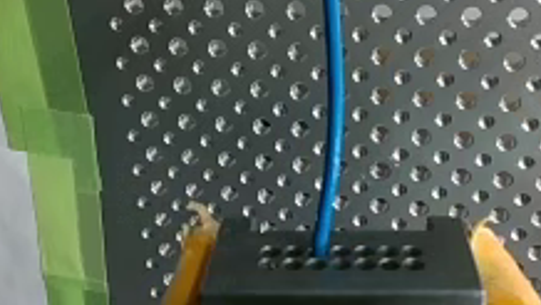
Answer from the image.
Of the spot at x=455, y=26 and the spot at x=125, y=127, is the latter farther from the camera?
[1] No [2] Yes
[2] Yes
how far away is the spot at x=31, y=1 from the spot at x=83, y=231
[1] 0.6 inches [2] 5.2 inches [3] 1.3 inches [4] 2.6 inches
[2] 5.2 inches
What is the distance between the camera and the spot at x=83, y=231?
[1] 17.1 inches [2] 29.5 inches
[1] 17.1 inches
